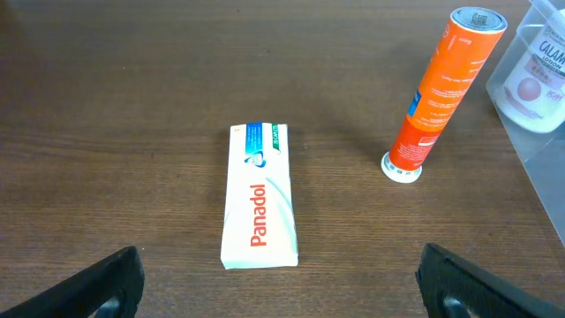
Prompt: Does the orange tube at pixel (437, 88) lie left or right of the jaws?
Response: right

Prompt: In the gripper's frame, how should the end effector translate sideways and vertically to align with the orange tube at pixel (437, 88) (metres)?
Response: right: 0.096m, then up: 0.034m

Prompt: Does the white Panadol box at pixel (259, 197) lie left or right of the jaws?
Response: left

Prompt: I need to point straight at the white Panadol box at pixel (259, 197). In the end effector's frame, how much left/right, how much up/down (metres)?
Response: left: 0.017m, then down: 0.046m

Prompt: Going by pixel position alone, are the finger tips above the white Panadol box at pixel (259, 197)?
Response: no

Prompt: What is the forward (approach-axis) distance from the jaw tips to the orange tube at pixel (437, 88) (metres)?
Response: roughly 0.108m

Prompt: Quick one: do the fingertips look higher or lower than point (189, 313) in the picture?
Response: higher

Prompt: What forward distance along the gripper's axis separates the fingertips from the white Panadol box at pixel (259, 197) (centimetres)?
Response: roughly 10.7cm

